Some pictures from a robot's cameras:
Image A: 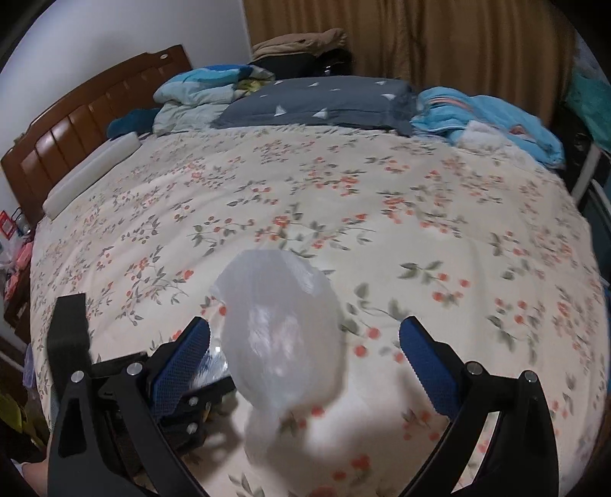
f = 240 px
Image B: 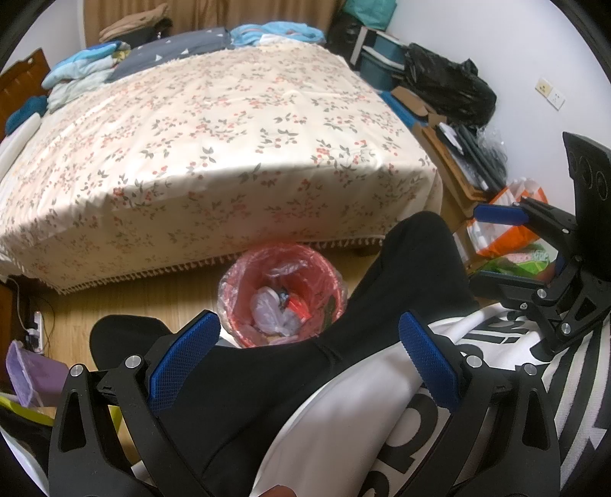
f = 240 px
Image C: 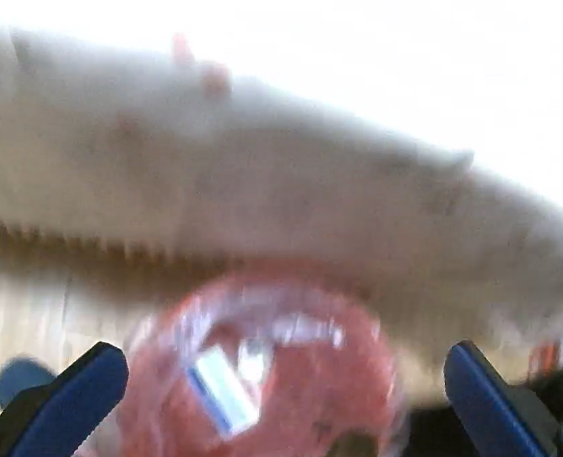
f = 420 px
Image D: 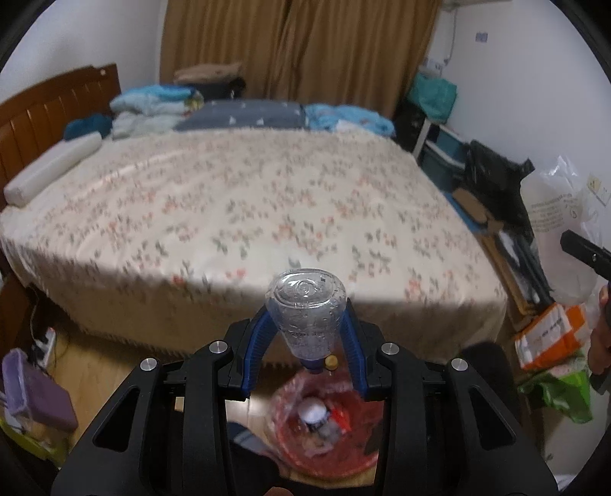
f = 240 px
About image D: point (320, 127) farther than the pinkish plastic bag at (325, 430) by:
0.485 meters.
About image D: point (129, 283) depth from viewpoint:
0.356 meters.
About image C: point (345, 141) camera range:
0.156 meters.
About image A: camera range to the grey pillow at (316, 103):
0.562 meters.
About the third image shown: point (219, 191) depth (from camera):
0.211 meters.
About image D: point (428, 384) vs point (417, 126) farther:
Point (417, 126).
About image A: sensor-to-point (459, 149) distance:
0.373 meters.
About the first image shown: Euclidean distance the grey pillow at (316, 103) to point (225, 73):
0.521 meters.
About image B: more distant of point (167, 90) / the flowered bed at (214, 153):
Point (167, 90).
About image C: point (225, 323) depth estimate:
0.359 meters.
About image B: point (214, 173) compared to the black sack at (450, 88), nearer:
Point (214, 173).
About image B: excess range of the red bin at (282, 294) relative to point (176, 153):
0.388 meters.
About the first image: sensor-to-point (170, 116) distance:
0.819 meters.
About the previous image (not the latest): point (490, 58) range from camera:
0.171 meters.
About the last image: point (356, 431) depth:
0.538 meters.
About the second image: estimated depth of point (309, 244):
0.687 meters.
